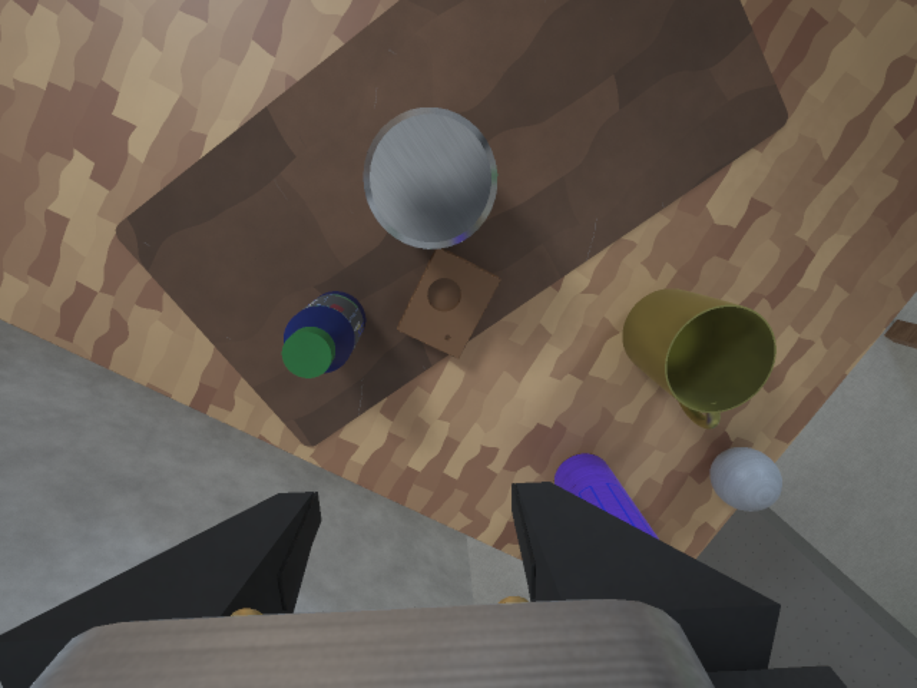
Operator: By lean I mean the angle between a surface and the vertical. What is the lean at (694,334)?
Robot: 90 deg.
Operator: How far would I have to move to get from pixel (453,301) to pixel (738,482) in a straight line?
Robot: 28.6 centimeters.
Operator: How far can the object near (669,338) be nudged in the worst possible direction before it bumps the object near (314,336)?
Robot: 21.6 centimeters.
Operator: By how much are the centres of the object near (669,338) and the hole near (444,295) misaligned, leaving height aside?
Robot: 19.5 centimeters.
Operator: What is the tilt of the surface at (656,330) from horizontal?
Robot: 89 deg.
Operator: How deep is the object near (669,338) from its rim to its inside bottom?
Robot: 7.2 centimeters.
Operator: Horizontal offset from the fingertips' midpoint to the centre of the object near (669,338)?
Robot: 20.8 centimeters.
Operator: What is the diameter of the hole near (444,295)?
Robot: 2.6 centimeters.
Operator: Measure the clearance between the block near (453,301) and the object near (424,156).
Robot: 0.5 centimeters.
